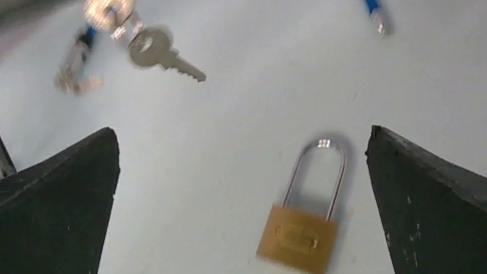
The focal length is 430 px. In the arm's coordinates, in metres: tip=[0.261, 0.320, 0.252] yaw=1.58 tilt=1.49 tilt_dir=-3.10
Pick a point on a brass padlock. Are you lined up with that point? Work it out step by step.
Brass padlock: pixel (299, 235)
Where the gripper would land if it went straight down: (345, 270)
Error right in the picture ≈ -0.031 m
Error up in the picture ≈ 0.026 m
Picture right, in the arm's axes = (cos(yaw), sin(yaw)) = (cos(1.58), sin(1.58)) = (-0.009, 1.000)
Picture up, in the arm's axes = (-sin(yaw), cos(yaw)) = (-1.000, -0.009)
Move = error right × picture right + error up × picture up = -0.031 × (-0.009, 1.000) + 0.026 × (-1.000, -0.009) = (-0.026, -0.031) m
New position = tip + move = (0.261, 0.320) + (-0.026, -0.031) = (0.235, 0.289) m
Distance to move = √((-0.026)² + (-0.031)²) = 0.040 m
Lined up (within 0.02 m)? 0.040 ≥ 0.02, so no
